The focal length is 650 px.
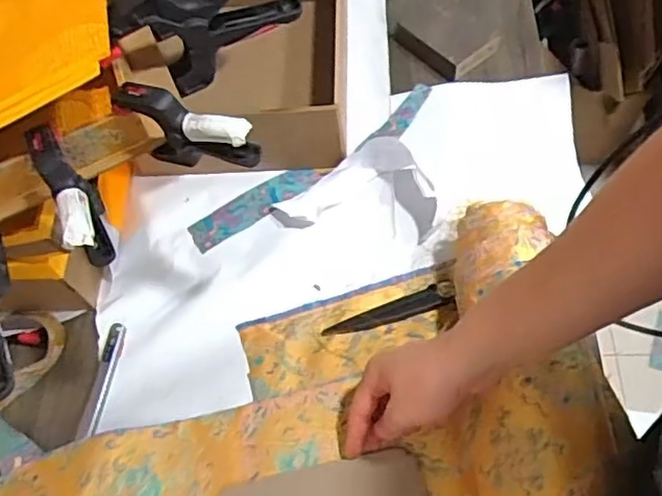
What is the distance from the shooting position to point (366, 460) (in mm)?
529

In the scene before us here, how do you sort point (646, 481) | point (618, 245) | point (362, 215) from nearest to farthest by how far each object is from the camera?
point (618, 245) < point (646, 481) < point (362, 215)

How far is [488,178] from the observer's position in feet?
2.439

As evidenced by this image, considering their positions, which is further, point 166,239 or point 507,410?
point 166,239

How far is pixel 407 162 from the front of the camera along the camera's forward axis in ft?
2.118

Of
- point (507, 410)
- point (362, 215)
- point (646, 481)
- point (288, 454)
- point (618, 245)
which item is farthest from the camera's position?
point (362, 215)

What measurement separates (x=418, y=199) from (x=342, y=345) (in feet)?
0.557

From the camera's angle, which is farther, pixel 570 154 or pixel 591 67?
pixel 591 67

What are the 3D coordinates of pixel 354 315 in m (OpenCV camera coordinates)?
(0.022, 0.062, 0.592)

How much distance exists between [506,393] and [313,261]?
0.758 feet

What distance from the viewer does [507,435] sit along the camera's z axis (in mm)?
462

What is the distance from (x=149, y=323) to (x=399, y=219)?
0.262m

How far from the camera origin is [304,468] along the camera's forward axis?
533 mm

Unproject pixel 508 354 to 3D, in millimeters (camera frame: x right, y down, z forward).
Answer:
(115, 69, 419)

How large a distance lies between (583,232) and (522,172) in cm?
36.9

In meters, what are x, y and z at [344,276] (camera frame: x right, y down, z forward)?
(0.013, 0.027, 0.617)

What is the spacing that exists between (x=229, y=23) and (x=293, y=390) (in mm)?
316

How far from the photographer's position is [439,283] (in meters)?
0.587

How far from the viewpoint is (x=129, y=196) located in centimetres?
68.0

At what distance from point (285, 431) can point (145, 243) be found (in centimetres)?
24.6

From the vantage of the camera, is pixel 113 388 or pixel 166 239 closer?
pixel 113 388

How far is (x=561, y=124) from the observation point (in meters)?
0.704

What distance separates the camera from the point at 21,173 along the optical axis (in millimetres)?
477
